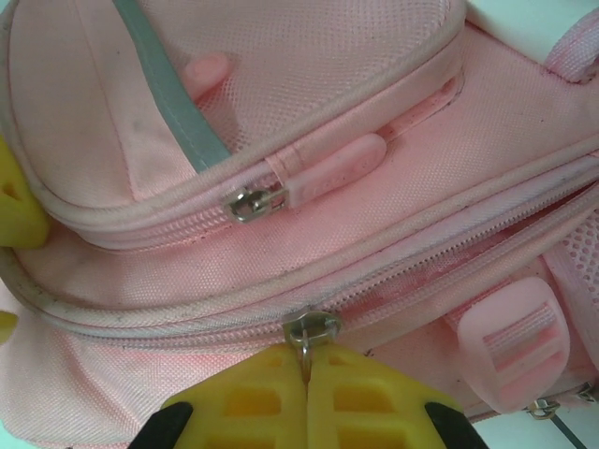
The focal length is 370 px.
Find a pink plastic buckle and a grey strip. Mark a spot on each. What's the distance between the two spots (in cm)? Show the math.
Pink plastic buckle: at (518, 320), depth: about 9.4 cm
Grey strip: at (202, 147), depth: about 9.2 cm
Offset across the image: about 9.2 cm
Depth offset = 9.4 - 9.2 = 0.2 cm
Total distance = sqrt(offset across the image^2 + depth offset^2) = sqrt(9.2^2 + 0.2^2) = 9.2 cm
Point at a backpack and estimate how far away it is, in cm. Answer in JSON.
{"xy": [241, 166], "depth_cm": 8.7}
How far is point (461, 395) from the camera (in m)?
0.109
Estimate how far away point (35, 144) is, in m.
0.113
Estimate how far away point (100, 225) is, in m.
0.094
